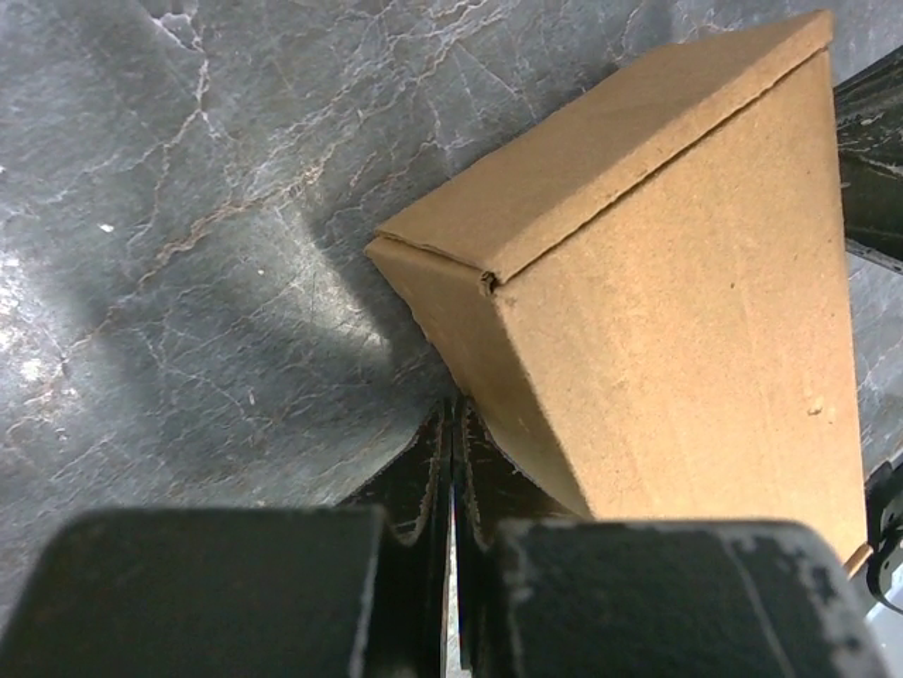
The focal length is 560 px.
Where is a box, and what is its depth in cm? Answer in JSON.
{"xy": [625, 281], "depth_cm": 10.1}
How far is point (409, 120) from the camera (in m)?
0.13
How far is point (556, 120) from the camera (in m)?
0.14
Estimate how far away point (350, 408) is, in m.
0.14
